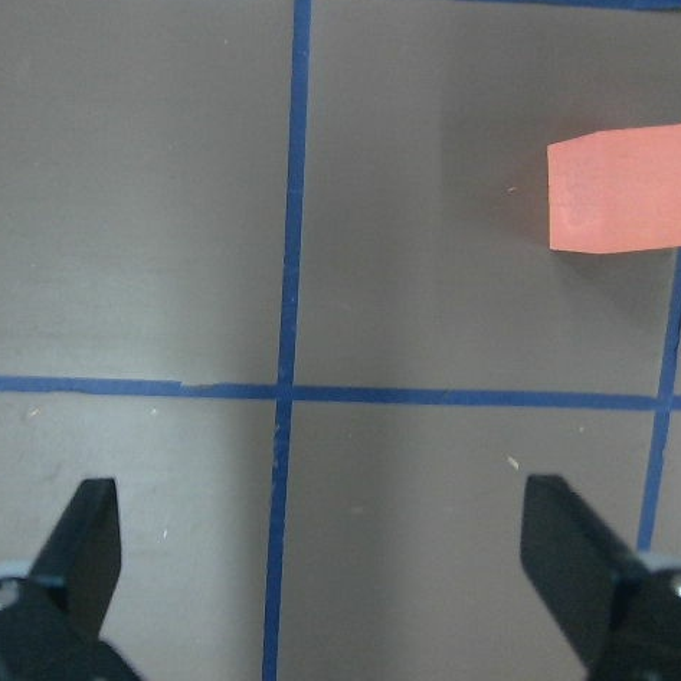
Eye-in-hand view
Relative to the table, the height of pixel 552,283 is 0.0 inches.
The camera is 16.0 inches above the table.
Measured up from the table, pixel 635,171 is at 2.3 inches.
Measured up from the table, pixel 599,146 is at 2.3 inches.
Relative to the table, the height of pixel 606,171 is 2.3 inches.
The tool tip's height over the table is 10.0 inches.
